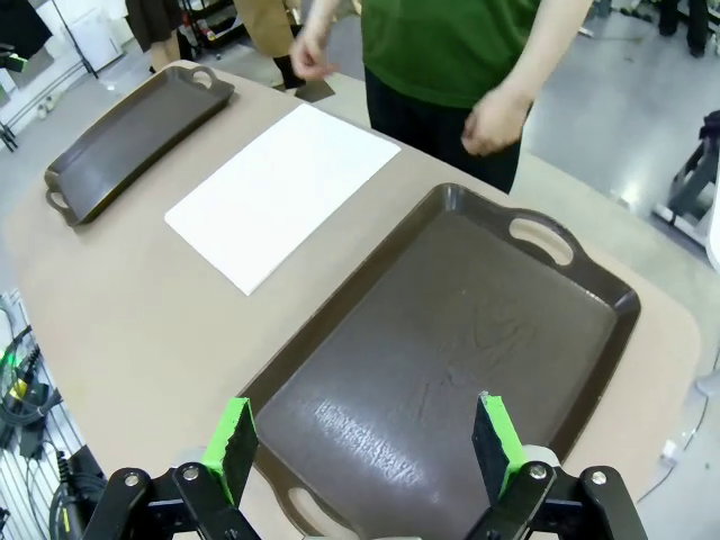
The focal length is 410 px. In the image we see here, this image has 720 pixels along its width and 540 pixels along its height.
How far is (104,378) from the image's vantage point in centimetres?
44.3

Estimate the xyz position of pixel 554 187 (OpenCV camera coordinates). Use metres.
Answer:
(0.811, -0.398, 1.555)

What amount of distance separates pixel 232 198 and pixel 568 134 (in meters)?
1.74

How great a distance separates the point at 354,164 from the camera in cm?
55.6

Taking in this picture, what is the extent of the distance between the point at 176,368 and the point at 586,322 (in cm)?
46.8

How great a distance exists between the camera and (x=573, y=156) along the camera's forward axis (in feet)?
5.33

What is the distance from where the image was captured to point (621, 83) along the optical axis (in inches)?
73.66

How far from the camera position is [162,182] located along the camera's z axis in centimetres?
60.4

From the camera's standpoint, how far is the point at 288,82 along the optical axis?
2058mm

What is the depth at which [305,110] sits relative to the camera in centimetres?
63.7

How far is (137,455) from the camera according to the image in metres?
0.39

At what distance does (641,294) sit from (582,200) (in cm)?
129.6

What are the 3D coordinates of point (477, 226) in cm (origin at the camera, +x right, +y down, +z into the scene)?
(13.8, -6.6, 47.0)

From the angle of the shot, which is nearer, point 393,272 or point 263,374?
point 263,374

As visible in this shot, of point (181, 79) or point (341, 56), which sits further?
point (341, 56)

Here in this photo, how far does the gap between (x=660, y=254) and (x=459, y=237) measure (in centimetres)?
140.7

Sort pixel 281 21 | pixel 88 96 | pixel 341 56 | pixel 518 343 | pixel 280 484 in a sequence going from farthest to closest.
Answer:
pixel 88 96 → pixel 341 56 → pixel 281 21 → pixel 518 343 → pixel 280 484

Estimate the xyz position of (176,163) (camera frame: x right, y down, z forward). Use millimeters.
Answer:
(-316, -201, 623)

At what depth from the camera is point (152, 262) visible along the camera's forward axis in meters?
0.52

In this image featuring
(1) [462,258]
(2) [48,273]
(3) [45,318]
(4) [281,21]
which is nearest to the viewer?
(1) [462,258]

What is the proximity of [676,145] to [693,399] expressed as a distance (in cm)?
135.4

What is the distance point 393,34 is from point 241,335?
54.8 cm

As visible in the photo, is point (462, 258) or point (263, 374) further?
point (462, 258)
